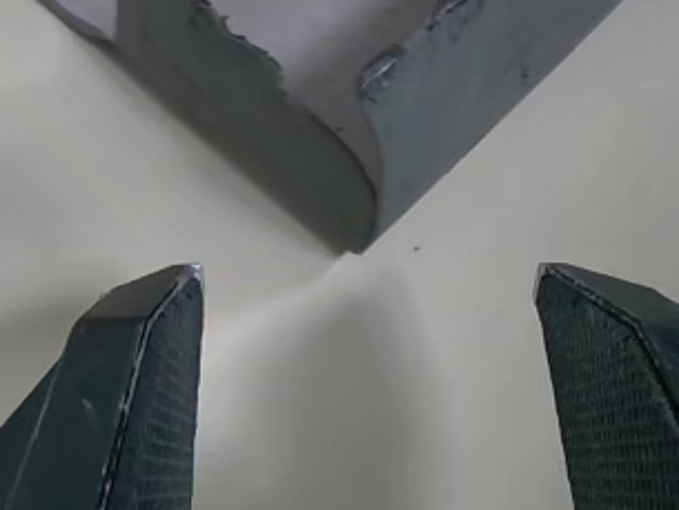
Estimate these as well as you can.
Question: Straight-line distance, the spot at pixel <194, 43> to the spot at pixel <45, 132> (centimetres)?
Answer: 3.3 cm

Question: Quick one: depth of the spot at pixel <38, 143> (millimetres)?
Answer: 138 mm

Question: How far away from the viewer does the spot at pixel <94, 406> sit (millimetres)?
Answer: 70 mm

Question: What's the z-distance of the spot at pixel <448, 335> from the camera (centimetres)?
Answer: 12.8 cm

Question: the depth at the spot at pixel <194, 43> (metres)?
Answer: 0.124 m

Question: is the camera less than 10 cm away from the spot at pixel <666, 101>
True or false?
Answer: False

